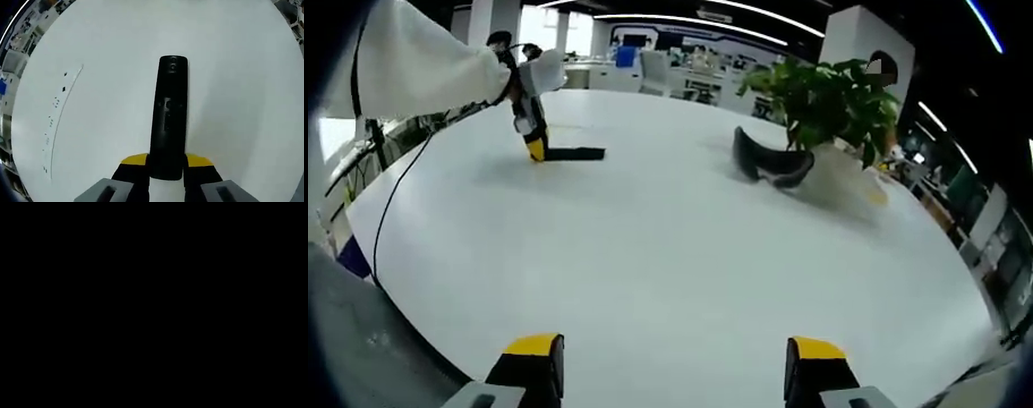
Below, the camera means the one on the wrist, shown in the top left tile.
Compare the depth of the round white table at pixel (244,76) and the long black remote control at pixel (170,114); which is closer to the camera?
The long black remote control is in front.
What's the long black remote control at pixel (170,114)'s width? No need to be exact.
Something like 0.04 m.
